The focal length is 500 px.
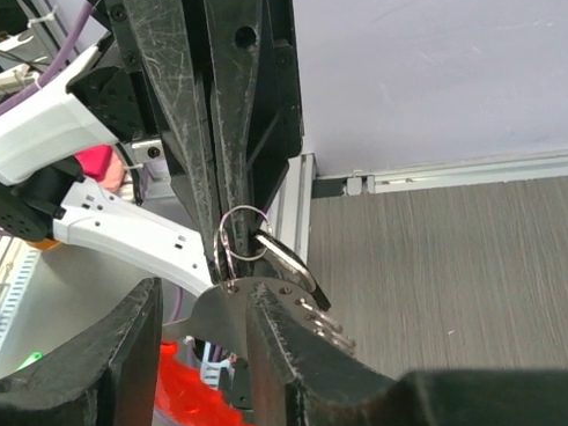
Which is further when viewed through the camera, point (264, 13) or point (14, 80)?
point (14, 80)

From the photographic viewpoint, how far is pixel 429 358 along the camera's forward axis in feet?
1.90

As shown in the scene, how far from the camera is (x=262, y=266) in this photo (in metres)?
0.17

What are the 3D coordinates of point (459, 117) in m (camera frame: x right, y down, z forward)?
(0.243, -0.133, 0.748)

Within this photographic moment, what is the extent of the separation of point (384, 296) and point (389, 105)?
276 mm

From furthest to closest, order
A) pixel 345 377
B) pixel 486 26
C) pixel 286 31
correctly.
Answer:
pixel 486 26 > pixel 286 31 > pixel 345 377

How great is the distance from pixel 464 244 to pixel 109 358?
63.5 cm

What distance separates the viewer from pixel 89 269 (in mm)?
770

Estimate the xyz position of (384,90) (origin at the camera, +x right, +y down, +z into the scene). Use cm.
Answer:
(13.5, -16.7, 72.0)

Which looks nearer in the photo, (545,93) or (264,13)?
(264,13)

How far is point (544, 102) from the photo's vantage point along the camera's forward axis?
2.363 ft

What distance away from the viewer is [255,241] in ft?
0.54

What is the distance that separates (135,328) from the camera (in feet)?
0.32

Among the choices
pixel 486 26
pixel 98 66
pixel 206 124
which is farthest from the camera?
pixel 486 26

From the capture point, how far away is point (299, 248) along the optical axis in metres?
0.71

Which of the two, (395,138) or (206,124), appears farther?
(395,138)

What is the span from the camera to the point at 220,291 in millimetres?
167

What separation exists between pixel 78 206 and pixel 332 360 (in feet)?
1.49

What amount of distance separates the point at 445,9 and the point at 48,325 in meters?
0.69

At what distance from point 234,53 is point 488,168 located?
656mm

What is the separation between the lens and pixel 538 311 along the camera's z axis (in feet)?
1.94

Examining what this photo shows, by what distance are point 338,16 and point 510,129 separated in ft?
1.00

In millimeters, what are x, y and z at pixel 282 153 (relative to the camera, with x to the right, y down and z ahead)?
(-1, -25, 218)
